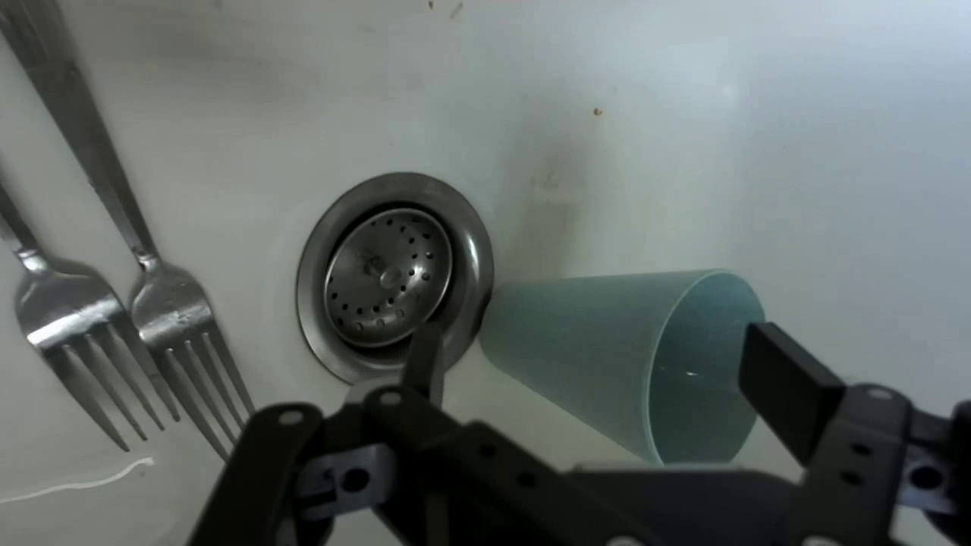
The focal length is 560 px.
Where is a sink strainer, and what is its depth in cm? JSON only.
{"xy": [391, 277], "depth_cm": 29.1}
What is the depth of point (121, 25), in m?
0.190
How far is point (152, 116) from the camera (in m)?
0.199
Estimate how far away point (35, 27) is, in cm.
17.5
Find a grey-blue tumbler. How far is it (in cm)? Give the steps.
Location: (584, 337)
Edge pixels: (621, 275), (627, 449)
Span in the image = √((627 - 621)² + (449 - 275)²) = 174 px
Actual span ≈ 7.1 cm
Distance from the camera = focal length × actual span / span in the image = 560 × 7.1 / 174 = 22.9 cm
